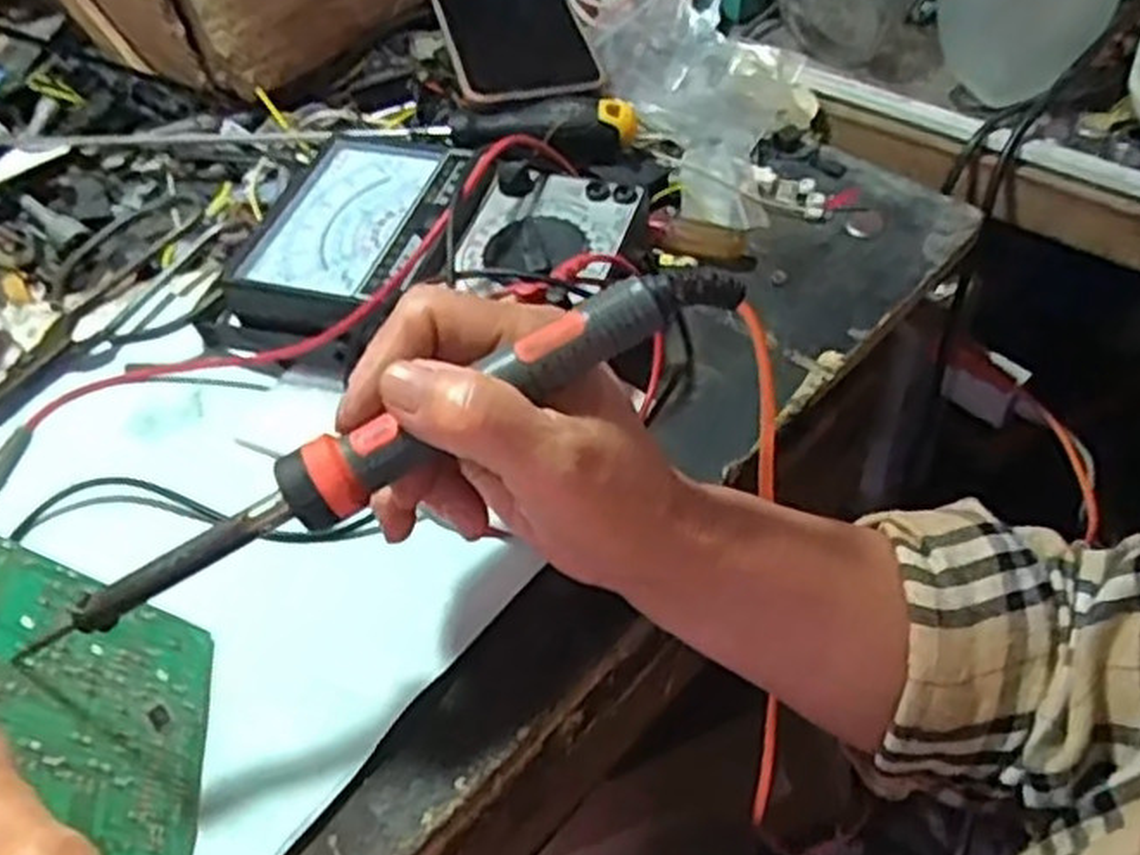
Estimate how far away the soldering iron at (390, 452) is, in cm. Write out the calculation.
Edge pixels: (22, 650), (734, 282)
Real size across the line of sight ≈ 23.7 cm
Apparent size = √((734 − 22)² + (650 − 282)²) = 801 px
Focal length ≈ 970 px
Distance = focal length × real size / apparent size = 970 × 23.7 / 801 = 28.7 cm
